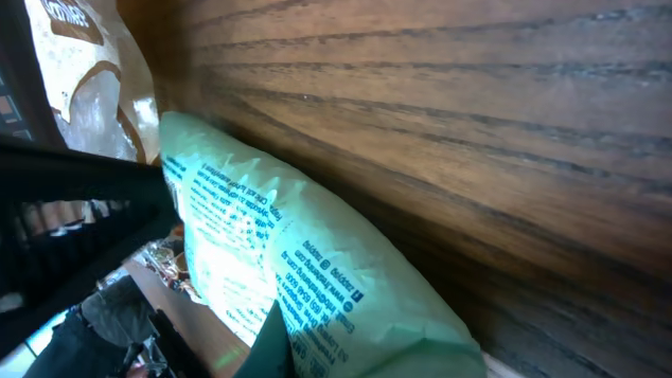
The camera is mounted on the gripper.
Estimate the distance between the camera and the point at column 346, row 72. In mm, please. Use a full sentence.
The distance from the camera to the point at column 346, row 72 is 76 millimeters.

Okay, the point at column 409, row 43 versus the point at column 130, row 168: which one's closer to the camera? Use a full sentence.
Of the point at column 130, row 168 and the point at column 409, row 43, the one nearer the lens is the point at column 409, row 43.

How far do you reckon the point at column 297, row 357 is from the point at column 346, row 72, in mm? Use a full sentence.
Between the point at column 297, row 357 and the point at column 346, row 72, the distance is 60 millimeters.

How far is the point at column 367, row 253 to the point at column 130, row 168, in mm? Use a full sentence.
The distance from the point at column 367, row 253 to the point at column 130, row 168 is 98 millimeters.

